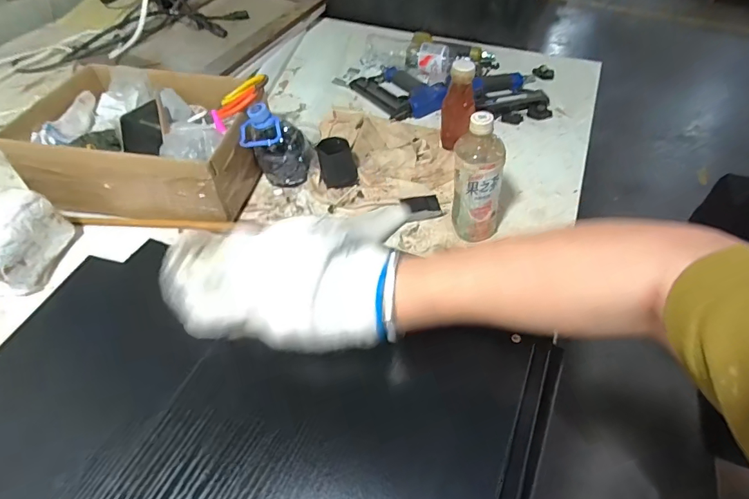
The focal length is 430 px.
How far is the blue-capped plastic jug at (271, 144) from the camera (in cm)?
72.0
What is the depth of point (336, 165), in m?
0.72
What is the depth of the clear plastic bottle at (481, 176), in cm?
62.5
